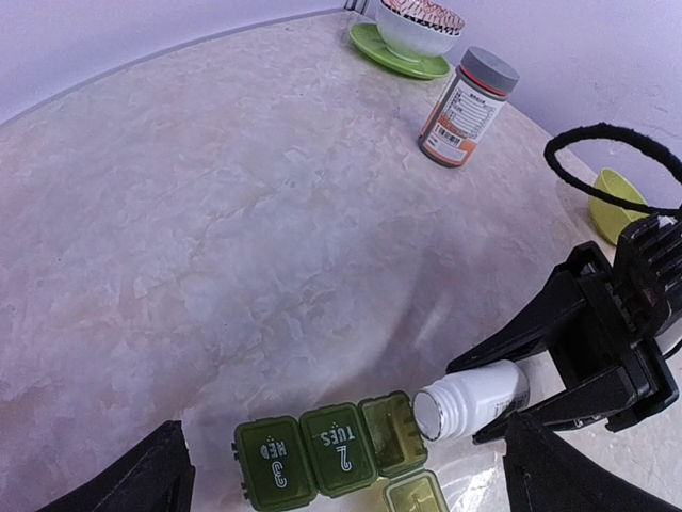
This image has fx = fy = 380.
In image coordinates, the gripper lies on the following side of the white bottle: left.
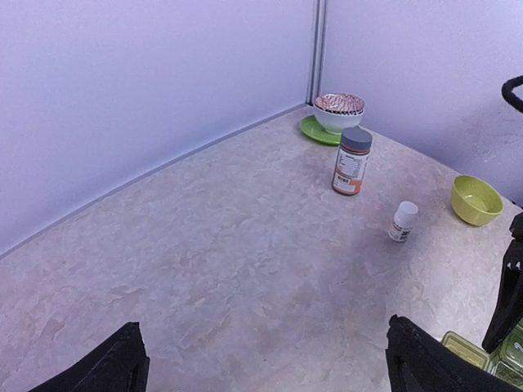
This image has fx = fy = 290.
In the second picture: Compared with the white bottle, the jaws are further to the left in the image.
